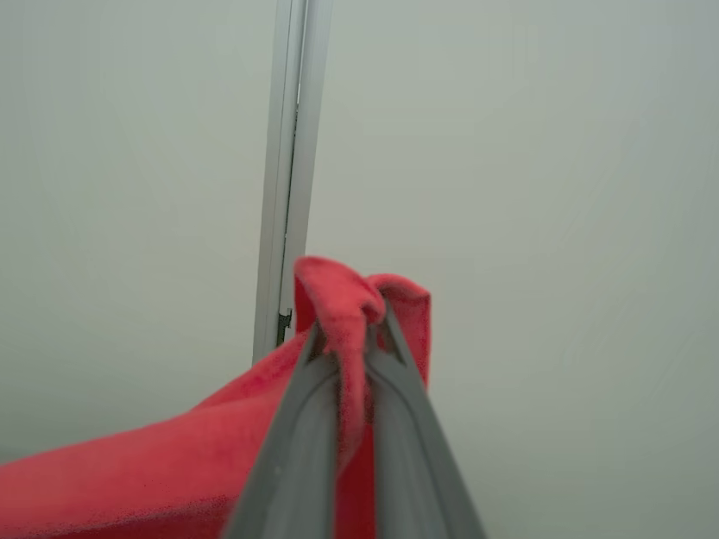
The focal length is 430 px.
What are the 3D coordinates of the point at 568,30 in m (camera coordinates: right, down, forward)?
(0.278, -0.318, 0.555)

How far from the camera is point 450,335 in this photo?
26.04 inches

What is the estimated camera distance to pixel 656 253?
61.8 cm

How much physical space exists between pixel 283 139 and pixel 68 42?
1.073 feet

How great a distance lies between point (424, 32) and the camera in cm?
56.4

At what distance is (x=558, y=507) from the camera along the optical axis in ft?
2.395

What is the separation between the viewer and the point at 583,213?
1.999ft

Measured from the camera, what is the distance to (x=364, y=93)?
1.919ft

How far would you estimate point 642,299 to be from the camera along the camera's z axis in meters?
0.634

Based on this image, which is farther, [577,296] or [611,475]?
[611,475]

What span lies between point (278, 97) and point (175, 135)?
0.522ft

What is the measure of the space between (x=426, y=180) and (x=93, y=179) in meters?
0.494

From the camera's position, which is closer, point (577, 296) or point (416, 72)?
point (416, 72)

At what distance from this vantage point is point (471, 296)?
0.645 m

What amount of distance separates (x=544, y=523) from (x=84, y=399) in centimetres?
84.3

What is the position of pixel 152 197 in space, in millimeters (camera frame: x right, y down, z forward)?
(-309, -109, 630)

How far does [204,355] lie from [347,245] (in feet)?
0.981

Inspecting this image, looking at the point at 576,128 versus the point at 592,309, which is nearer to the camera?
the point at 576,128

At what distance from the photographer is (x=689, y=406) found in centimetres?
67.3

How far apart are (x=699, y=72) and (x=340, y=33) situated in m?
0.491

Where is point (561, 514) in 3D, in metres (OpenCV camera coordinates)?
(0.361, 0.438, 0.733)
